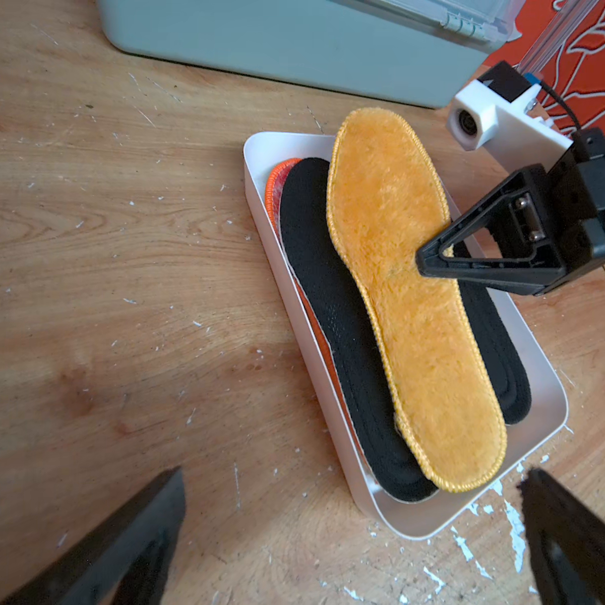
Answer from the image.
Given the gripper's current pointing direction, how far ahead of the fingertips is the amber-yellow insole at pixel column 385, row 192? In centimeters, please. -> The amber-yellow insole at pixel column 385, row 192: 17.3 cm.
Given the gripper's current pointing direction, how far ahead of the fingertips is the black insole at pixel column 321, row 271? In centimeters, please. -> The black insole at pixel column 321, row 271: 14.7 cm.
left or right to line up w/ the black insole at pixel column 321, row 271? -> Left, as far as I can tell.
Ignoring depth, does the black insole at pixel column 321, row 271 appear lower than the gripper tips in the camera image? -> No.
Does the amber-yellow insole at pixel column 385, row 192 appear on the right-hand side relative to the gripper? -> Yes
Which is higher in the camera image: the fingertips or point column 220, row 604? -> The fingertips are higher in the camera image.
